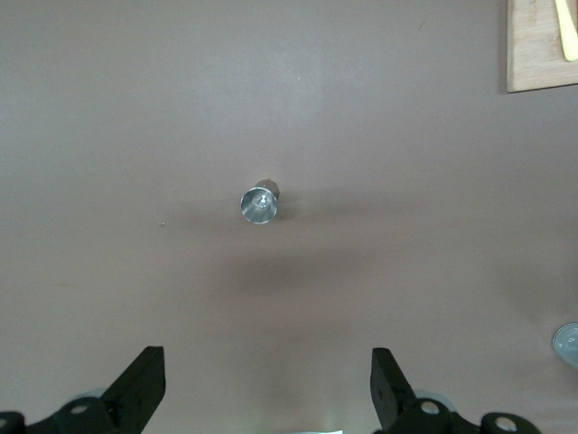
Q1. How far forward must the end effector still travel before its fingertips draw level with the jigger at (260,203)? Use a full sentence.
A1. In the pointing direction, the distance still to close between the jaws and the jigger at (260,203) is 12.1 inches.

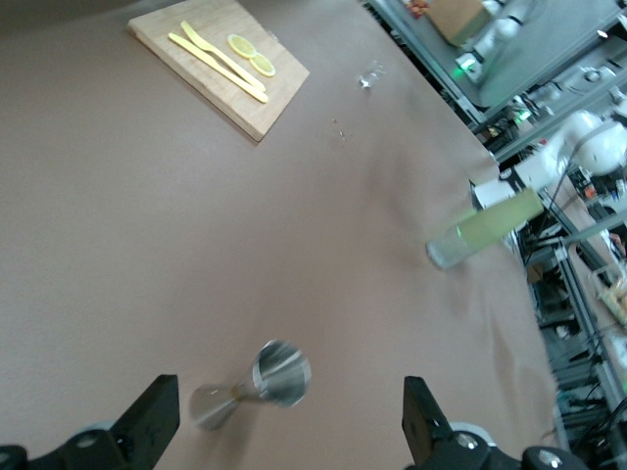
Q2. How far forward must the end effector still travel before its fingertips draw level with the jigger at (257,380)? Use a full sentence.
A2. In the pointing direction, the distance still to close between the jaws and the jigger at (257,380) is 4.6 inches.

